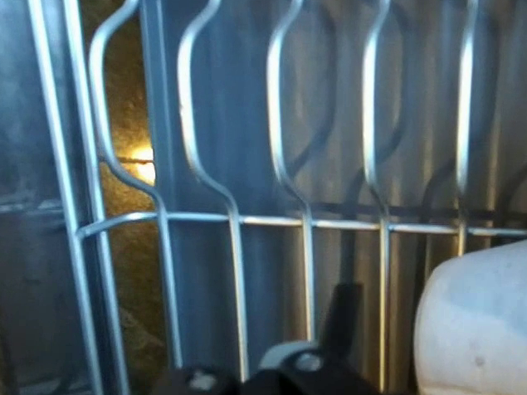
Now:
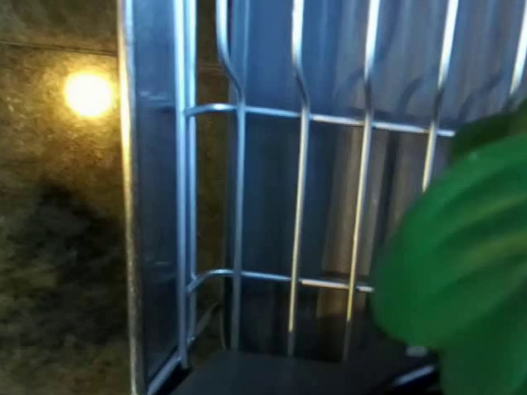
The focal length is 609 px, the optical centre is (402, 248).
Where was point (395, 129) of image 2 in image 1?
[341, 226]
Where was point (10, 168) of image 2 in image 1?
out of view
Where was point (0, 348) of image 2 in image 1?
out of view
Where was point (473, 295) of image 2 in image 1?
moved
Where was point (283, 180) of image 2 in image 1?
[227, 289]
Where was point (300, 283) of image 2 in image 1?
out of view
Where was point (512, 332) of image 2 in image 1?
on the gripper
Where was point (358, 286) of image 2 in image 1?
out of view
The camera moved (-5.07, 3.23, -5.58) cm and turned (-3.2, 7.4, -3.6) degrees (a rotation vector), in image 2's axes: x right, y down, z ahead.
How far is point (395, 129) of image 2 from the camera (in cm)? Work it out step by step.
Match in image 1: (341, 226)
Lens distortion: small
Corrected for the turn = (341, 226) rotated by (3.2, -7.4, 3.6) degrees = (262, 185)
Disparity in x = 262 - 395 = -133 px
Pixels from centre = 262 - 402 = -140 px
Depth = (focal length · move right - pixels from centre · move ahead) / disparity = (609 · (-5.07) - (-140) · (-5.58)) / (-133) = (-3087.63 - 781.2) / (-133) = -3868.83 / (-133) = 29.1 cm
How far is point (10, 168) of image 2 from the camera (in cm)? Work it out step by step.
Match in image 1: out of view, so can't triangulate
Depth by eye ≈ 35.6 cm
